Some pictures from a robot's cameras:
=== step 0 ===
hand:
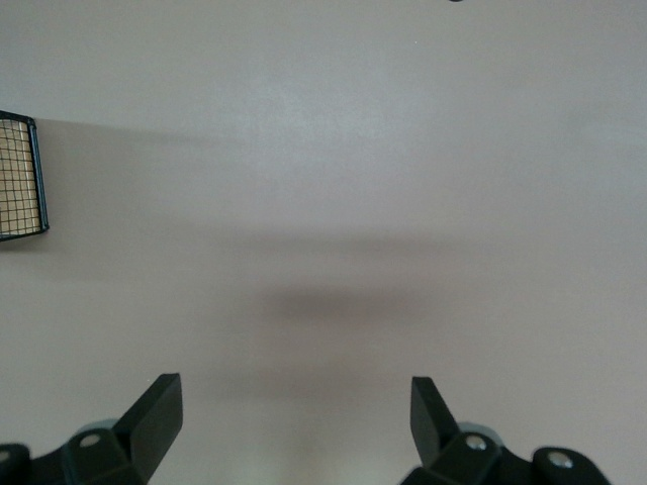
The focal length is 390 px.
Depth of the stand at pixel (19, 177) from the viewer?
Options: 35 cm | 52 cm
52 cm
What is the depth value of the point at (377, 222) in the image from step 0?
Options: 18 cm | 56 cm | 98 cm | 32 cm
56 cm
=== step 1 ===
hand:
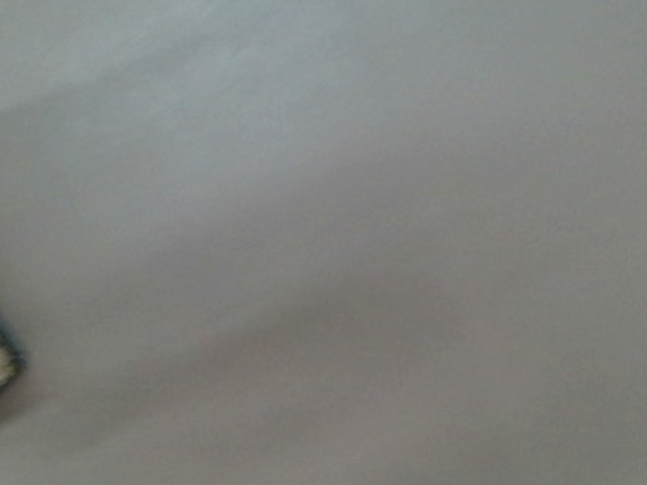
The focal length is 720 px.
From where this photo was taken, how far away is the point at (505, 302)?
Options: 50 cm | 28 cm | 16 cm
50 cm
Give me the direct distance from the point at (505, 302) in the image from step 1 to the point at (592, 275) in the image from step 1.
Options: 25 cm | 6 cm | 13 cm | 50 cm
6 cm
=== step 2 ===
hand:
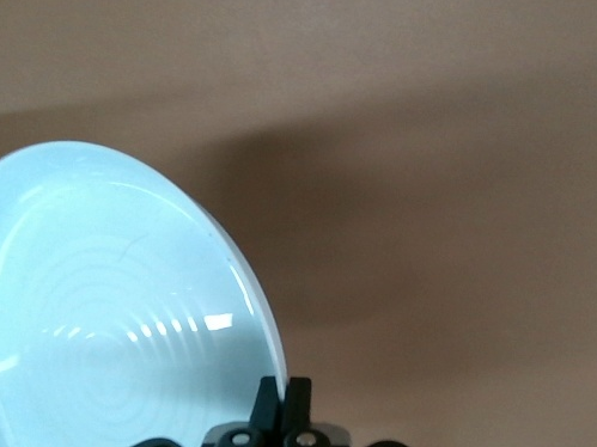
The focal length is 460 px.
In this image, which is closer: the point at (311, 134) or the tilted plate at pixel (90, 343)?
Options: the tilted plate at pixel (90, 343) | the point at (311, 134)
the tilted plate at pixel (90, 343)
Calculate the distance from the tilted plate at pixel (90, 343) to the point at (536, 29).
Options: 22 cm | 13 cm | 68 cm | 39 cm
39 cm
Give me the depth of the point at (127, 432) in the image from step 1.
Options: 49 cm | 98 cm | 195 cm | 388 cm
49 cm
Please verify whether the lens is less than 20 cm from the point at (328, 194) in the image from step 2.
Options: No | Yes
No
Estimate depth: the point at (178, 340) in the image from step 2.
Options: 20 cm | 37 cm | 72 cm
20 cm
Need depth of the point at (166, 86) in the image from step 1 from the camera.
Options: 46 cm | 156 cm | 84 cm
46 cm
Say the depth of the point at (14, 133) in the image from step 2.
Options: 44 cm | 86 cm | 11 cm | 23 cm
44 cm
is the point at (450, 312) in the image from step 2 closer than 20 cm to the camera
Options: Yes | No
No
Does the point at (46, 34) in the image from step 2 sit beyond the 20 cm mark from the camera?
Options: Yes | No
Yes
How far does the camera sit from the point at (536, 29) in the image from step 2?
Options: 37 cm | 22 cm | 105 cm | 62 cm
37 cm
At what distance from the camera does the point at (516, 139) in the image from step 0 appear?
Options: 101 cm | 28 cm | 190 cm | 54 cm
54 cm
